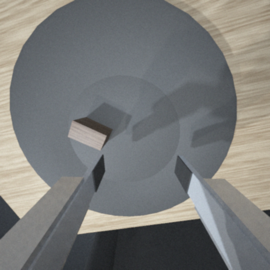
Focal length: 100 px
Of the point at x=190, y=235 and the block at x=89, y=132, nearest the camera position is the block at x=89, y=132.
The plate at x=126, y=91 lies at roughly 5 inches from the camera.
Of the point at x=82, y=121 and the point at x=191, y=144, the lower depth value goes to the point at x=82, y=121.
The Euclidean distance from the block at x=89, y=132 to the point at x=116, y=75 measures 3 inches.
